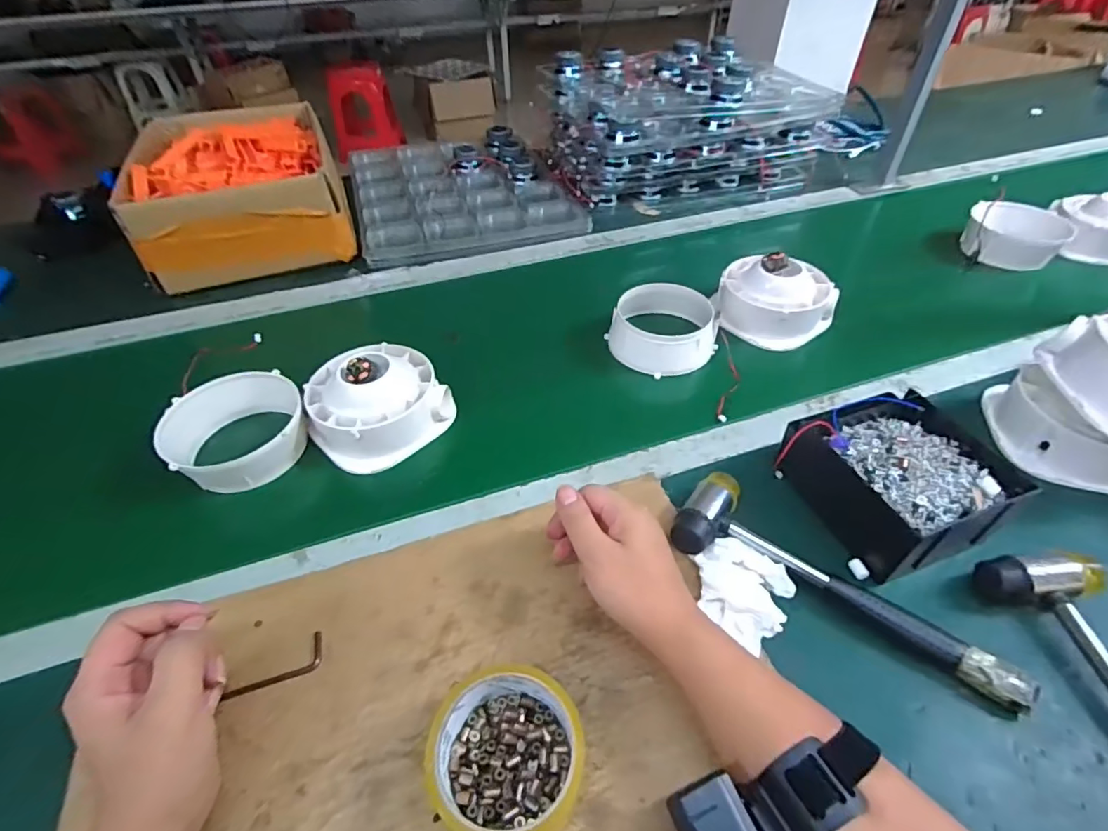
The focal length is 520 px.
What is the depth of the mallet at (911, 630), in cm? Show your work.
Endpoints: (675, 513), (1038, 688)
Real span: about 31.0 cm
Span in the image = sqrt((1038 - 675)^2 + (688 - 513)^2) = 403 px
Depth = focal length * real span / span in the image = 520 * 31.0 / 403 = 40.0 cm
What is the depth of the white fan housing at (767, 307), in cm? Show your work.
Endpoints: (711, 299), (839, 299)
Real span: about 16.2 cm
Span in the image = 839 - 711 = 128 px
Depth = focal length * real span / span in the image = 520 * 16.2 / 128 = 65.8 cm
